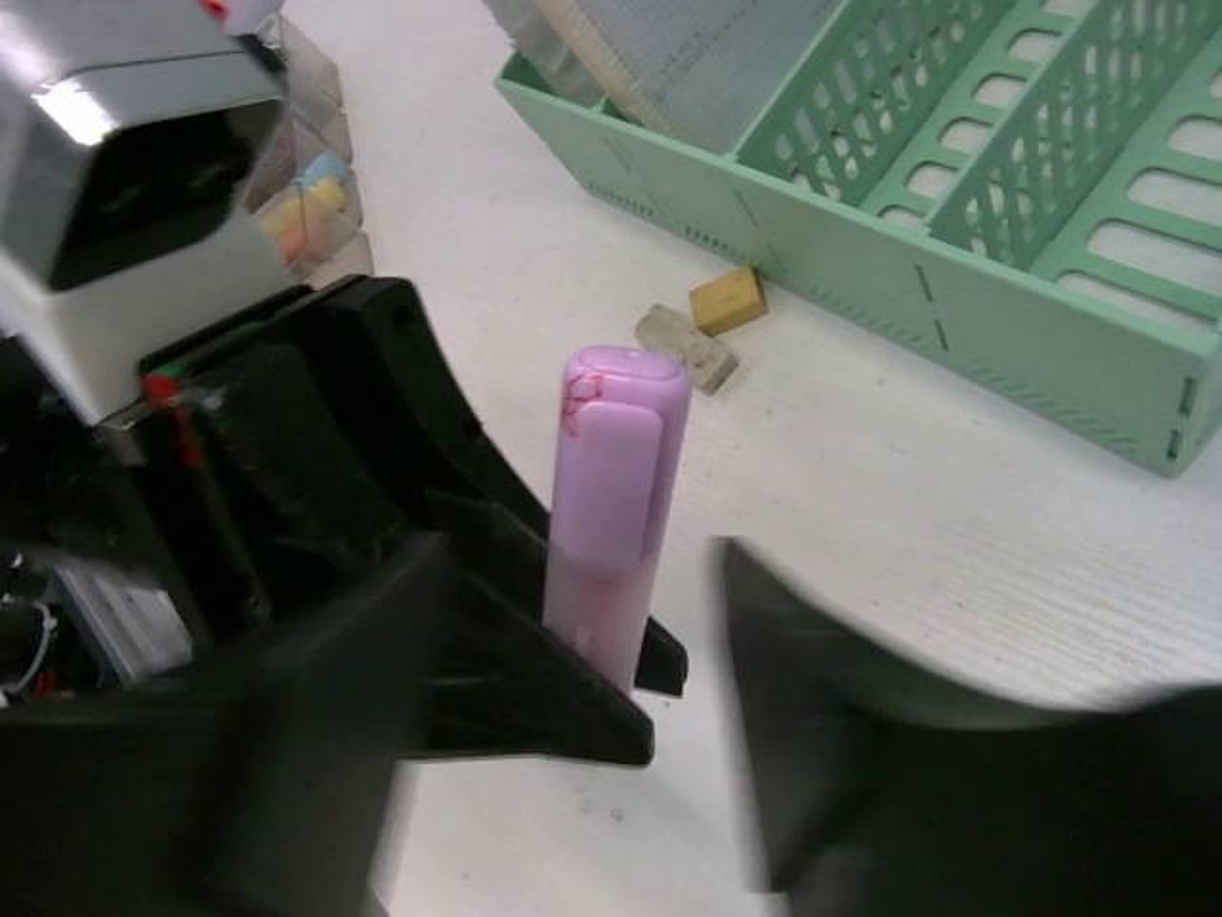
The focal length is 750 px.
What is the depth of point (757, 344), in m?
0.342
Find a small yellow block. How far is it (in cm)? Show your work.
Position in the image: (728, 304)
Opposite edges: (694, 316), (761, 287)
Span in the image = sqrt((761 - 694)^2 + (316 - 287)^2) = 73 px
Actual span: about 3.3 cm
Distance from the camera = focal length * actual span / span in the image = 750 * 3.3 / 73 = 33.9 cm
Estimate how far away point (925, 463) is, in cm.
28.5
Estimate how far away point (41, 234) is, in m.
0.127
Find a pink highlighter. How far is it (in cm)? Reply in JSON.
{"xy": [625, 402], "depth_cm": 13.0}
